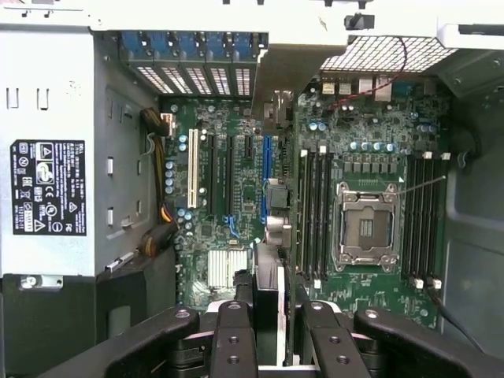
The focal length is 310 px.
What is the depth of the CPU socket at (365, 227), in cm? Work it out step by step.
Actual span ≈ 8.1 cm
Endpoints: (365, 263), (366, 192)
Span in the image = sqrt((366 - 365)^2 + (263 - 192)^2) = 71 px
Distance = focal length * actual span / span in the image = 310 * 8.1 / 71 = 35.4 cm
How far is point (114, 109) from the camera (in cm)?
23.5
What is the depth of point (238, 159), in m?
0.35
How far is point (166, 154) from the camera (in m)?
0.35
